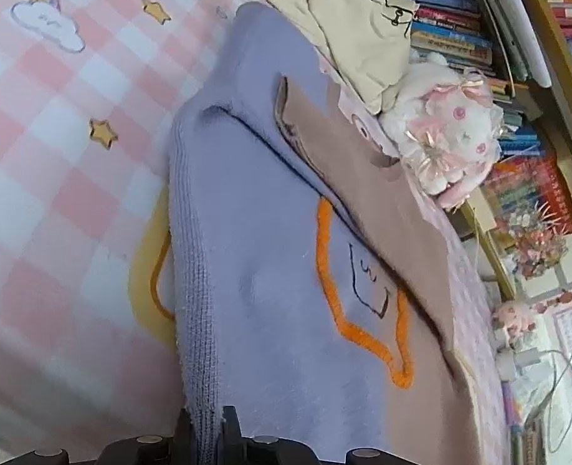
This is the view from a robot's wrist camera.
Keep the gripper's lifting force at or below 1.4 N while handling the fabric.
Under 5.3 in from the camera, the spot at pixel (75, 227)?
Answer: No
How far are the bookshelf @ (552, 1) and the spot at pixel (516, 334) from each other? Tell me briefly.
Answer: approx 24.3 in
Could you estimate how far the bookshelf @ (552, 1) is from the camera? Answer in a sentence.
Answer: It's roughly 23.6 in from the lens.
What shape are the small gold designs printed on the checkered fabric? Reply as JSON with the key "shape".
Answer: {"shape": "star"}
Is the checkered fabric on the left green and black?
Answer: No, it is pink and white.
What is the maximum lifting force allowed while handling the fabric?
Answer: 1.4 N
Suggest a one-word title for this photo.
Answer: Laundry
